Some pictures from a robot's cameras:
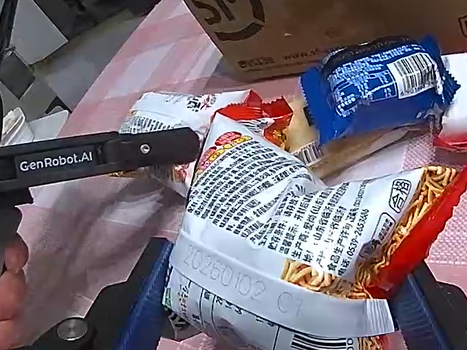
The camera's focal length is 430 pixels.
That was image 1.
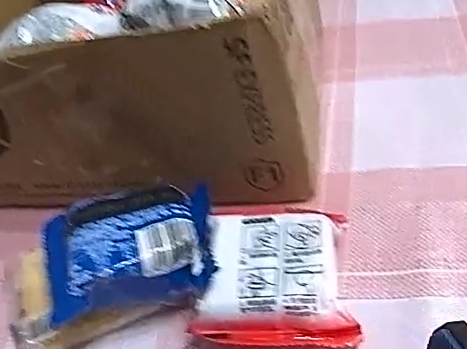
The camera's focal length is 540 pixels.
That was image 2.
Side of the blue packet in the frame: left.
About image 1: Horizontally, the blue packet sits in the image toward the right.
